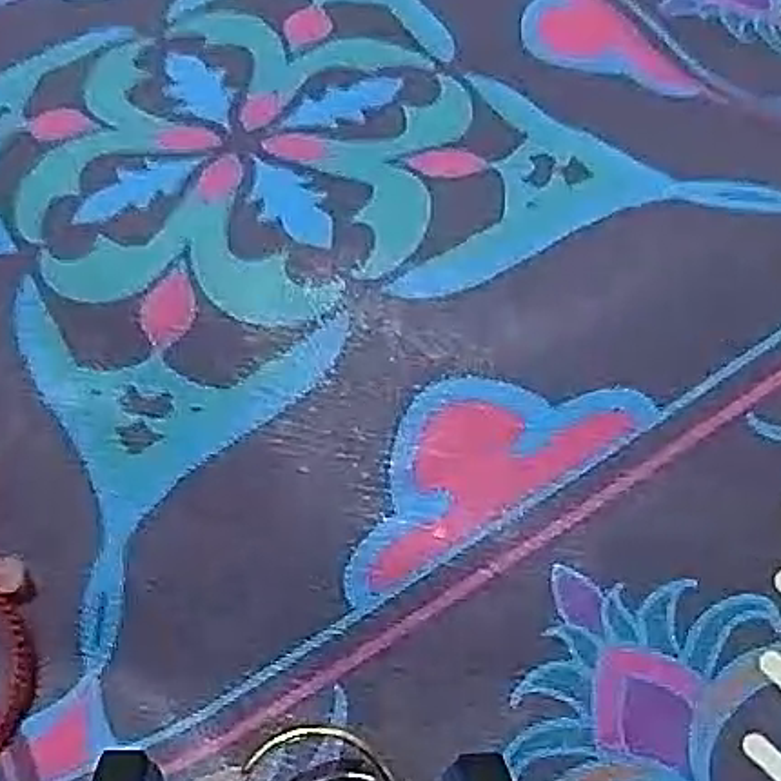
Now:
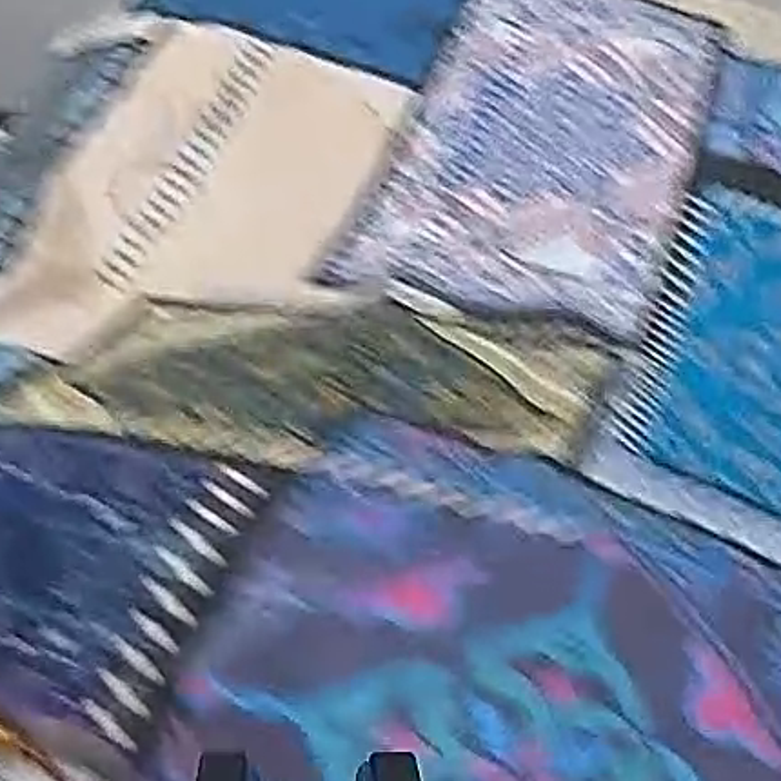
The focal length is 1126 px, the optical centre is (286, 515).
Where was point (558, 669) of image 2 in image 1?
[305, 1]
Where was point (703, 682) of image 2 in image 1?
[555, 3]
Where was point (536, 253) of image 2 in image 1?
out of view
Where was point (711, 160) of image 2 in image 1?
out of view
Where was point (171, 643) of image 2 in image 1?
out of view
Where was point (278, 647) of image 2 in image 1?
out of view
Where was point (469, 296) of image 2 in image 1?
out of view
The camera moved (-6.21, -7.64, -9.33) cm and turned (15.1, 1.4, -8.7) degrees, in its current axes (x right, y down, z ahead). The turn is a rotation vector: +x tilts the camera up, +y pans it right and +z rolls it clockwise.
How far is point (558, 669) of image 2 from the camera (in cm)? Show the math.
Match in image 1: (305, 1)
Lens distortion: too large to triangulate
Estimated depth ≈ 28.6 cm
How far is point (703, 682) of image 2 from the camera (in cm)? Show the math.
Match in image 1: (555, 3)
Lens distortion: too large to triangulate
Estimated depth ≈ 28.4 cm
